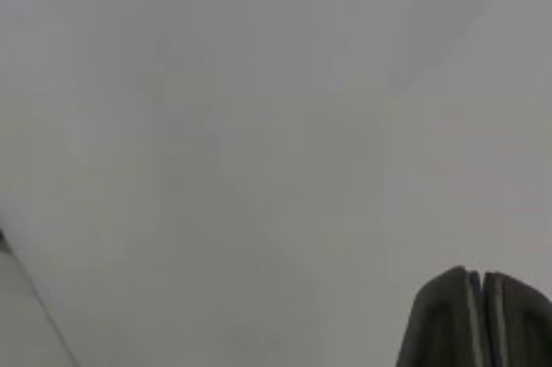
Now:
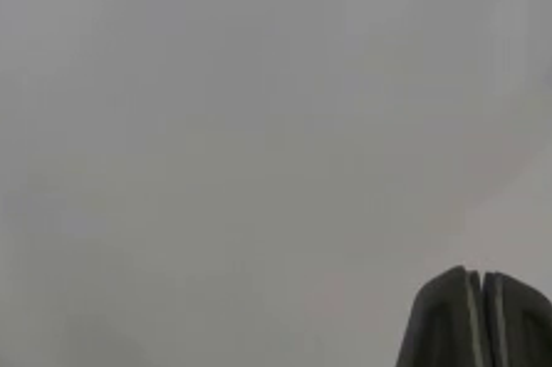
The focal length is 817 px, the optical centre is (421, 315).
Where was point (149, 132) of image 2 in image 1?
out of view
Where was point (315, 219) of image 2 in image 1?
[315, 68]
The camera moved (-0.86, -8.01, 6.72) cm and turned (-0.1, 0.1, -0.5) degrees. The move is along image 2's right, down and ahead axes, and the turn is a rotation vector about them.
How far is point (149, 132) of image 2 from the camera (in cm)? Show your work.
Same point in image 1: out of view, so can't triangulate
Depth by eye: about 30.0 cm
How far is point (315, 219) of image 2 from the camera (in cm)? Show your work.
Same point in image 1: (315, 68)
Lens distortion: small
With the camera's turn undone = (315, 68) rotated by (0.1, -0.1, 0.5) degrees = (316, 65)
Parallax in y = 65 - 219 = -154 px
Pixels from centre = 65 - 315 = -250 px
Depth = (focal length * move down - pixels from centre * move ahead) / parallax = (817 * (-8.01) - (-250) * 6.72) / (-154) = (-6544.17 - (-1680)) / (-154) = -4864.17 / (-154) = 31.6 cm
